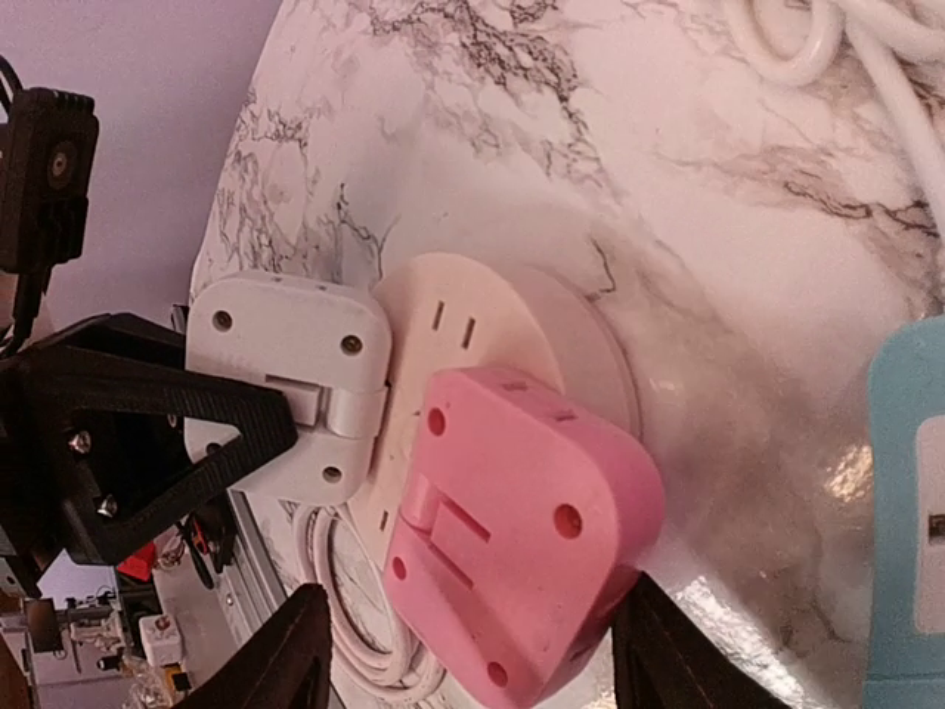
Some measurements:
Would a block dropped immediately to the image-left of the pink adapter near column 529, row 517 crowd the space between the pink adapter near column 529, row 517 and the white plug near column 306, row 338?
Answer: Yes.
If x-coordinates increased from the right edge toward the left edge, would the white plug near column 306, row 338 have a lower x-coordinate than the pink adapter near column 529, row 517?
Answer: No.
